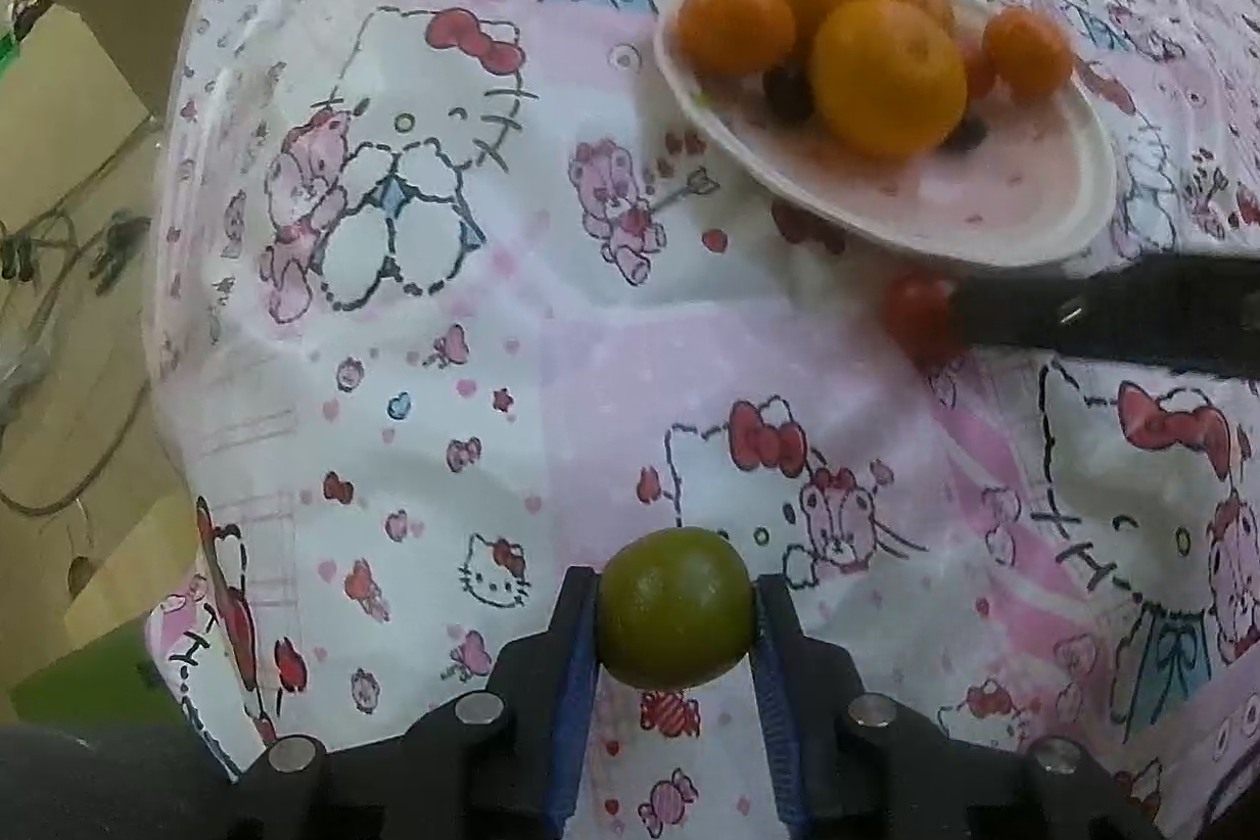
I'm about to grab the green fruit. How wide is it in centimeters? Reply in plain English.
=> The width of the green fruit is 2.8 centimetres.
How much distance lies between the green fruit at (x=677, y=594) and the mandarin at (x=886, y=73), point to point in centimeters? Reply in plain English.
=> distance from the green fruit at (x=677, y=594) to the mandarin at (x=886, y=73) is roughly 17.8 centimetres
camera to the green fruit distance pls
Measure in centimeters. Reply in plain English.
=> The green fruit lies at roughly 10.7 centimetres from the camera.
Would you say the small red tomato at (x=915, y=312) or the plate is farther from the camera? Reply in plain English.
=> Comparing the plate and the small red tomato at (x=915, y=312), the more distant object is the plate.
